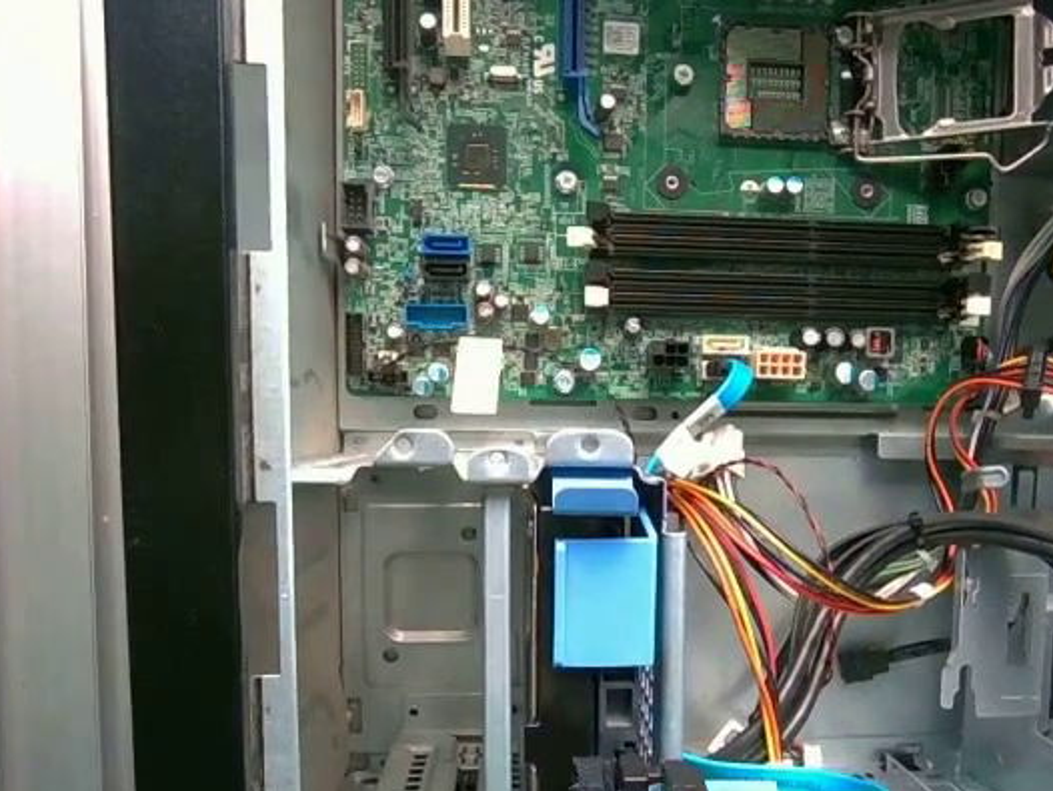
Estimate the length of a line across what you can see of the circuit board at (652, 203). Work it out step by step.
True span ≈ 23.9 cm
Edge pixels: (345, 203), (987, 203)
Span in pixels = 987 - 345 = 642 px
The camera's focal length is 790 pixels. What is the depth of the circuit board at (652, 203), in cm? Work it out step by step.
Depth = focal length * true span / span in pixels = 790 * 23.9 / 642 = 29.4 cm
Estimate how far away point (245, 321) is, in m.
0.138
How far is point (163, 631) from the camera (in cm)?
13.6
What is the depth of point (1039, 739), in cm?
27.5
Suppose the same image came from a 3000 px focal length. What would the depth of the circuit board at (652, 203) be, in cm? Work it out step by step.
Depth = focal length * true span / span in pixels = 3000 * 23.9 / 642 = 111.7 cm
